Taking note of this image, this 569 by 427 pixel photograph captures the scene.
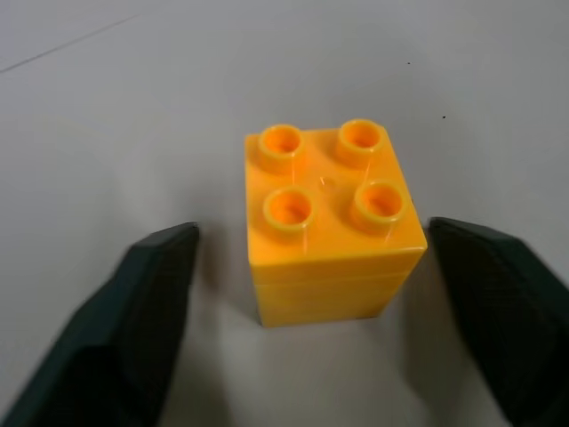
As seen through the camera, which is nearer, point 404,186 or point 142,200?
point 404,186

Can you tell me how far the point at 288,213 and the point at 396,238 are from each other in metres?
0.022

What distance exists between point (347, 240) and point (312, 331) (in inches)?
1.37

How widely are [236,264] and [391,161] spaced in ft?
0.169

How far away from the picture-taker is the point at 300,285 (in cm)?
7.6

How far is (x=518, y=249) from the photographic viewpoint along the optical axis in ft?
0.230

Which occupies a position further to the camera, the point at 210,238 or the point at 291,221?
the point at 210,238

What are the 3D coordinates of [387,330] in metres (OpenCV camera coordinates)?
(0.027, 0.030, 0.092)

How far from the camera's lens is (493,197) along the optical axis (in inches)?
4.49

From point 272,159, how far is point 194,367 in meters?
0.055

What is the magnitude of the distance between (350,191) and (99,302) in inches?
2.11

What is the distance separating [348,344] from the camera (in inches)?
3.54

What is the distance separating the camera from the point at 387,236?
6.9 cm

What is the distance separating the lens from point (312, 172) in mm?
80

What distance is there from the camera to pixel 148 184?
0.121 metres

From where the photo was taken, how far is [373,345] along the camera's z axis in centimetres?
9.0

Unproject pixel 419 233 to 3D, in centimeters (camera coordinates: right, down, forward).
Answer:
(2.7, 0.4, 6.9)

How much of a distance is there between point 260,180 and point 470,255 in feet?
0.166

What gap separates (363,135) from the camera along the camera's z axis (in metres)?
0.085

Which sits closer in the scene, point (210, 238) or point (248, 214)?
point (248, 214)

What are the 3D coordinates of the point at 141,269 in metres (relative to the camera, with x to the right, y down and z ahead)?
(-0.028, 0.011, 0.068)
